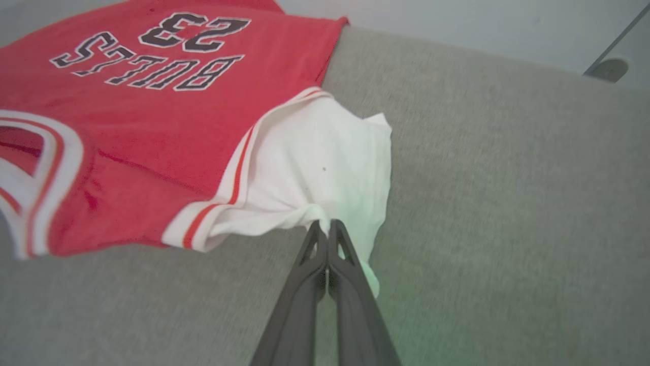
1. How far is point column 206, row 286 from where the picture was taken (cm)? Leave out the unit.
16.7
2. What's the camera's distance to point column 554, row 295 (cm)? Leave out the unit.
14.2
3. quick q: point column 541, row 231 farther from cam than point column 482, row 169? Write 1 for yes and 0 for no.
0
4. Report the depth value at point column 486, row 184. Give it in cm. Leave out the unit.
18.0
5. Length of the straight line joining point column 486, row 184 and point column 541, row 231 (cm)? Leave out the unit.
4.5
